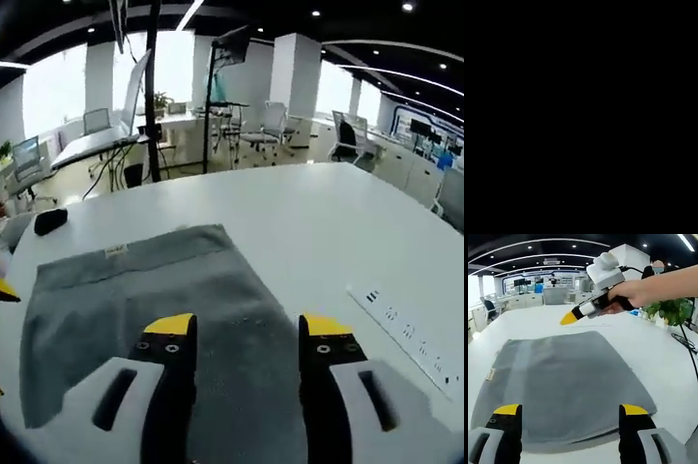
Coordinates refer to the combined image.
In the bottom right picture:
From where this photo was taken, how far away is pixel (x=637, y=408)?
Answer:
about 9.4 cm
From where this photo was taken, how far away is pixel (x=532, y=410)?
Answer:
about 16.2 cm
From where this photo was taken, how far away is the large white tabletop seen at (x=644, y=346)?
Answer:
about 39.6 cm
